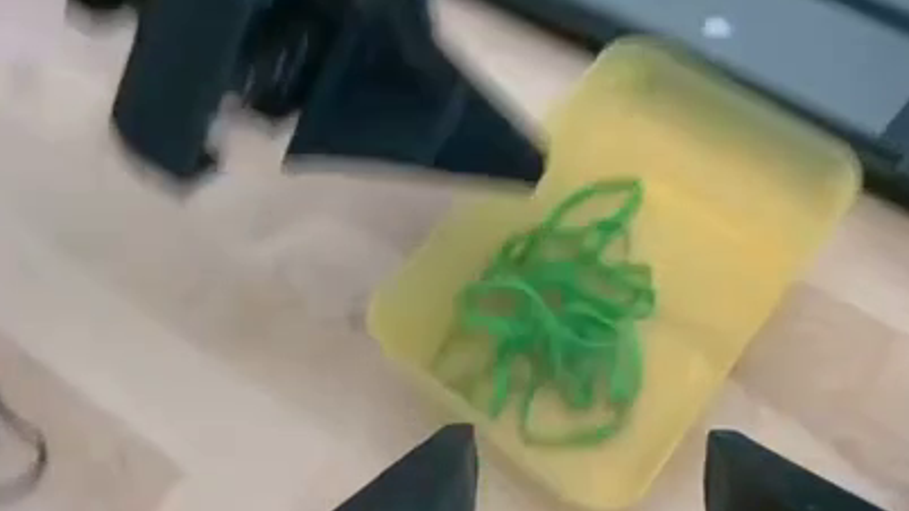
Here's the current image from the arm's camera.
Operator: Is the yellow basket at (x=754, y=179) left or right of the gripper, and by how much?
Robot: Right: 9.8 centimetres.
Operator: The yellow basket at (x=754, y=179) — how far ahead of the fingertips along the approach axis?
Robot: About 25.9 centimetres.
